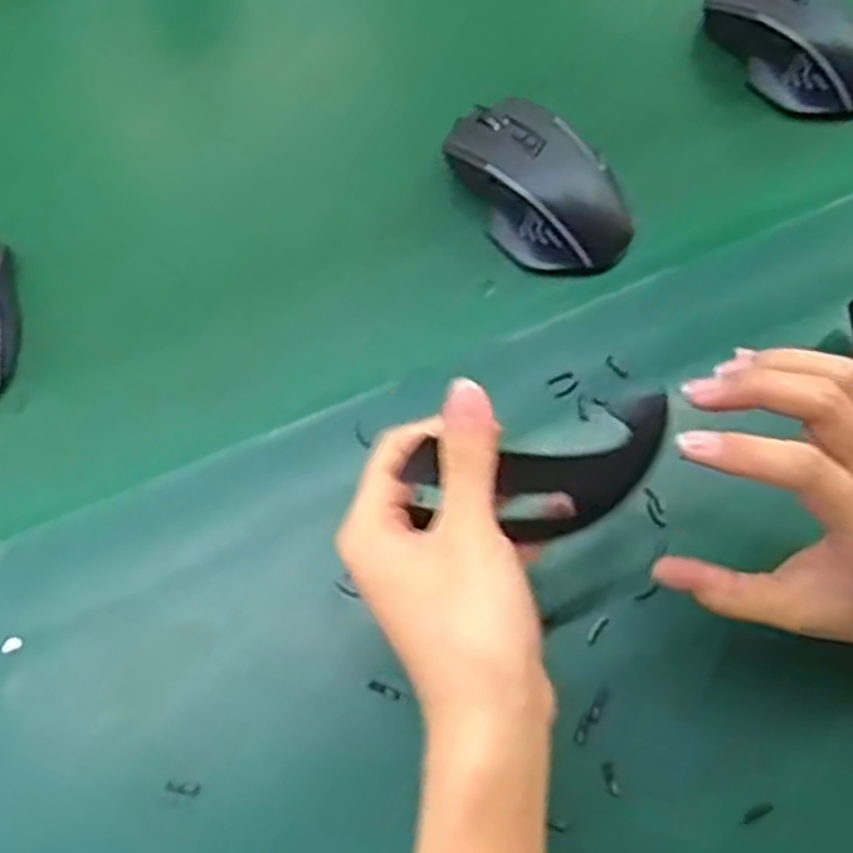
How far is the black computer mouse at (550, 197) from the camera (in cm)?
53.1
